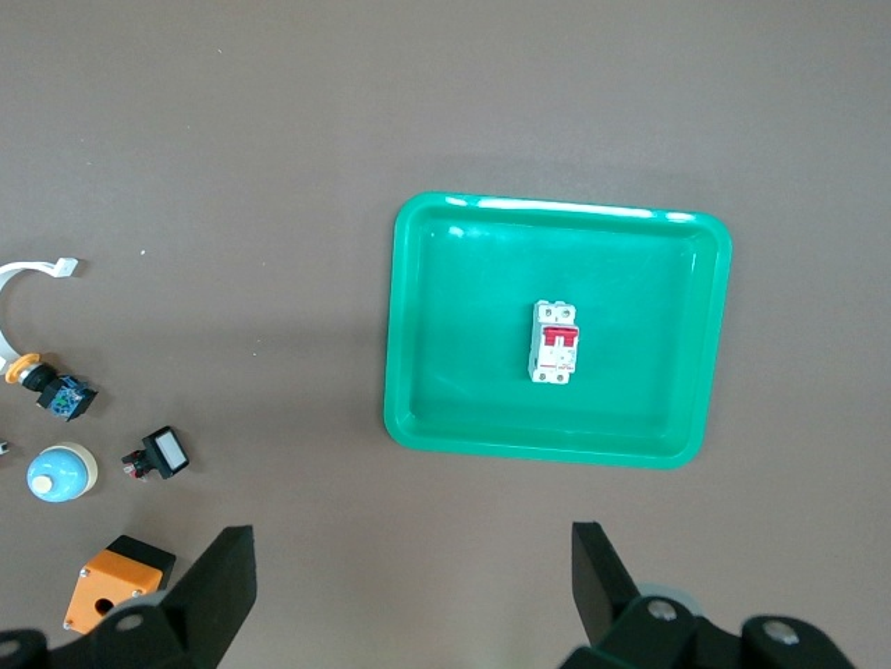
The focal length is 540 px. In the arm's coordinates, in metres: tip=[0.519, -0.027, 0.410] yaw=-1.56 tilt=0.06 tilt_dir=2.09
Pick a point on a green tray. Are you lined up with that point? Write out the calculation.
Green tray: pixel (411, 335)
Where the gripper would land: (453, 337)
Offset right in the picture ~ -0.044 m
Offset up in the picture ~ 0.004 m
Picture right, in the arm's axes = (cos(yaw), sin(yaw)) = (cos(-1.56), sin(-1.56)) = (0.011, -1.000)
Picture up, in the arm's axes = (-sin(yaw), cos(yaw)) = (1.000, 0.011)
Move = offset right * picture right + offset up * picture up = -0.044 * (0.011, -1.000) + 0.004 * (1.000, 0.011) = (0.004, 0.044) m
Target = tip + move = (0.519, -0.027) + (0.004, 0.044) = (0.523, 0.017) m
Distance to move = sqrt(0.004**2 + 0.044**2) = 0.044 m
Lined up (within 0.02 m)? 0.044 >= 0.02, so no
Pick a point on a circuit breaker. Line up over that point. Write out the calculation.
Circuit breaker: pixel (554, 342)
Where the gripper would land: (453, 337)
Offset right in the picture ~ 0.096 m
Offset up in the picture ~ 0.006 m
Picture right, in the arm's axes = (cos(yaw), sin(yaw)) = (cos(-1.56), sin(-1.56)) = (0.011, -1.000)
Picture up, in the arm's axes = (-sin(yaw), cos(yaw)) = (1.000, 0.011)
Move = offset right * picture right + offset up * picture up = 0.096 * (0.011, -1.000) + 0.006 * (1.000, 0.011) = (0.007, -0.096) m
Target = tip + move = (0.519, -0.027) + (0.007, -0.096) = (0.526, -0.123) m
Distance to move = sqrt(0.007**2 + (-0.096)**2) = 0.096 m
Lined up before moving (within 0.02 m)? 0.096 >= 0.02, so no
